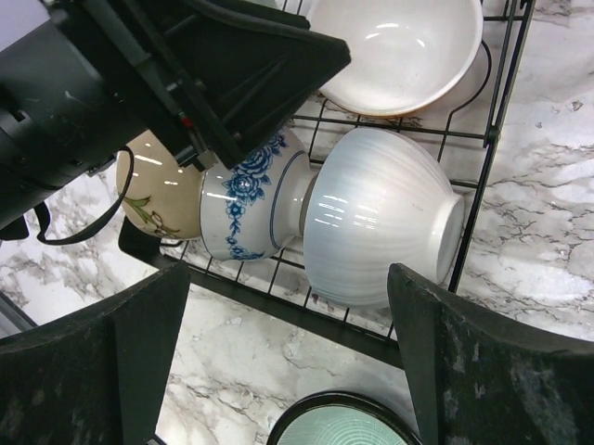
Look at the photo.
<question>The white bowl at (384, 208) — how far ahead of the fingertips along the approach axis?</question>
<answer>4.6 cm</answer>
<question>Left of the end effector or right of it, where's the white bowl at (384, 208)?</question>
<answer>right</answer>
